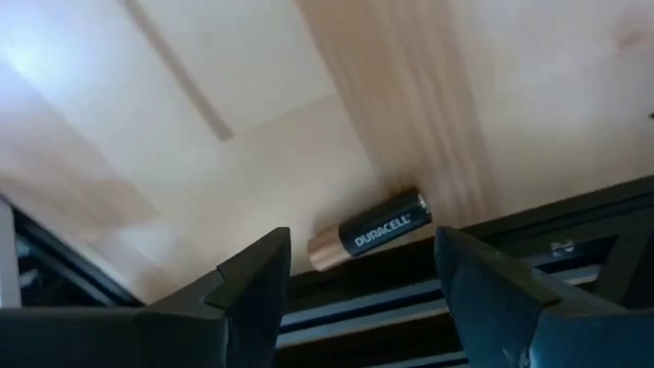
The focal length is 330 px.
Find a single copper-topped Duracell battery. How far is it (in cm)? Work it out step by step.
Location: (370, 230)
Opposite edges: (359, 213), (375, 247)
Size in pixels = sqrt((375 - 359)^2 + (247 - 213)^2) = 38 px
Physical size: about 1.4 cm
Depth = focal length * physical size / size in pixels = 330 * 1.4 / 38 = 12.2 cm
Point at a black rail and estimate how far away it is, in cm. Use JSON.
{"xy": [588, 217], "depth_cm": 11.7}
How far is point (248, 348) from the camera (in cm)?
7.1
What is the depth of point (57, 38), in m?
0.093
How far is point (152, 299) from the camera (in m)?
0.184
